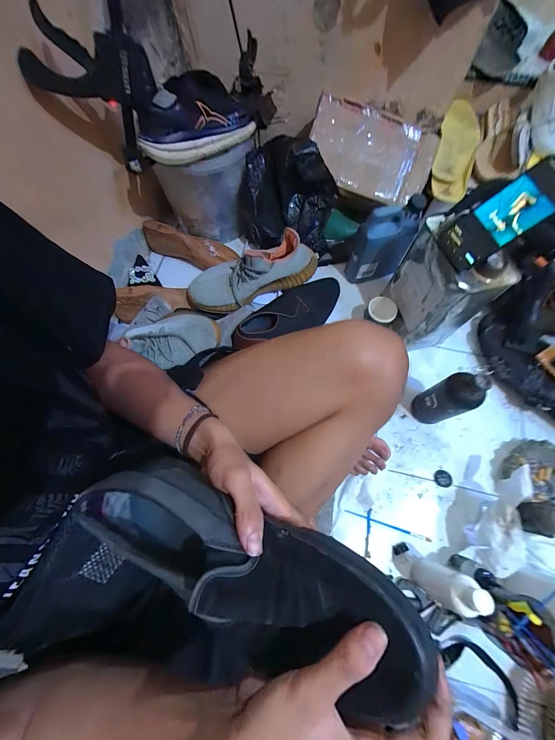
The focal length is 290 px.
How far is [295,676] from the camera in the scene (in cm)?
18.9

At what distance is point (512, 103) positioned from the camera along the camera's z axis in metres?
0.709

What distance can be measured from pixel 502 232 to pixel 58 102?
2.398 feet

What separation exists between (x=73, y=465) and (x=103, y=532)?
6.4cm

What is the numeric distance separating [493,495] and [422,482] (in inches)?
5.31

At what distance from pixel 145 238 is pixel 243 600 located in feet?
2.599

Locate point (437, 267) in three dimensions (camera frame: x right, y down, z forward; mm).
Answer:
(286, -183, 520)

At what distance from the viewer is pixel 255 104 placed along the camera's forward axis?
1.922 ft

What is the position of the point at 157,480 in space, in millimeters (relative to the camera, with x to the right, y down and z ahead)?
(-106, 98, 257)

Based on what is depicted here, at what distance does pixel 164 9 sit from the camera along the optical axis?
22.18 inches

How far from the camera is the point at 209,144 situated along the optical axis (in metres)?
0.541

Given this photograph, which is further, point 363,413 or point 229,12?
point 229,12

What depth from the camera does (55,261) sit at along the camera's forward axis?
0.288m

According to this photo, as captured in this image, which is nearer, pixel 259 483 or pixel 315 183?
pixel 259 483

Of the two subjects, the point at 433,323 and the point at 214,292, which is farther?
the point at 214,292

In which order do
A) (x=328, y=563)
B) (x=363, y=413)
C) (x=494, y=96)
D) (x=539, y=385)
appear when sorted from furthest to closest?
1. (x=494, y=96)
2. (x=539, y=385)
3. (x=363, y=413)
4. (x=328, y=563)

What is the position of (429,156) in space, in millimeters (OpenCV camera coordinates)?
(330, -466, 632)

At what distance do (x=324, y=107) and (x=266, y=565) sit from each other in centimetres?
80.4

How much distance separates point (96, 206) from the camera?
1.841ft

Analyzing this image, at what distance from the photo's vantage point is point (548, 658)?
1.292 ft

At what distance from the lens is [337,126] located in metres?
0.628

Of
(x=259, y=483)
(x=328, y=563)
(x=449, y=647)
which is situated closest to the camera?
(x=328, y=563)

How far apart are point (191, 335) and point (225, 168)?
344 mm
